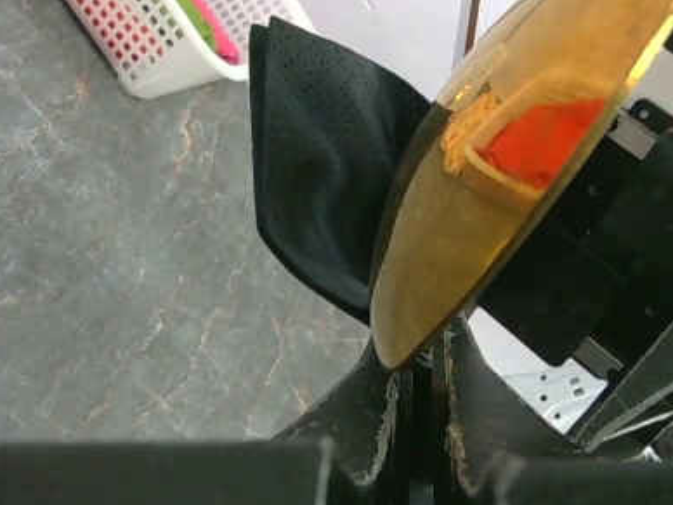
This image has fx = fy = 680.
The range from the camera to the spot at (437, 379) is 10.4 cm.
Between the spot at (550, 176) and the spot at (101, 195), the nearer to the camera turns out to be the spot at (550, 176).
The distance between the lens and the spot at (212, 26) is 74.5 cm.
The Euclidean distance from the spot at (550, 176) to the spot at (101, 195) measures 49.4 cm.
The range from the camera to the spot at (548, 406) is 54.6 cm.
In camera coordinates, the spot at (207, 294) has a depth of 58.2 cm.
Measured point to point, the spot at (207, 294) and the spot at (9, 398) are 19.8 cm apart.
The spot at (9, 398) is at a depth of 40.5 cm.
